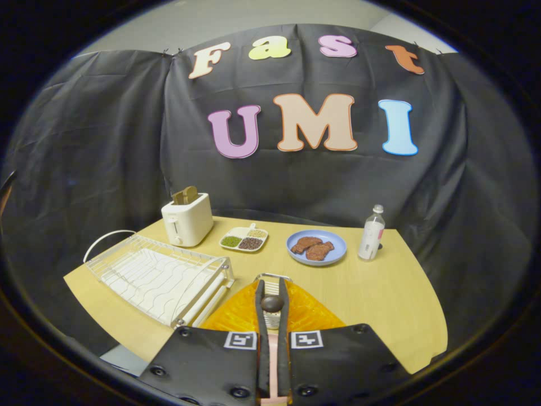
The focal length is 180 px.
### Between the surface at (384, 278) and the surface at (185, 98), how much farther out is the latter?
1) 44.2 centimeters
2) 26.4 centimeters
1) 44.2 centimeters

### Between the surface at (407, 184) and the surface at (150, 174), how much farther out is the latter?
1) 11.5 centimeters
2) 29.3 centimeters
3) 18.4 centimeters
2) 29.3 centimeters

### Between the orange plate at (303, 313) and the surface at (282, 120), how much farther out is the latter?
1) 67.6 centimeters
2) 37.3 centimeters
1) 67.6 centimeters

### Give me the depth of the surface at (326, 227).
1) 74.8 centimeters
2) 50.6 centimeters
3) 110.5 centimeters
1) 74.8 centimeters

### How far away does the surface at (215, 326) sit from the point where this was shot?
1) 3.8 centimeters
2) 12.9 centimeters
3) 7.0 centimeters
3) 7.0 centimeters

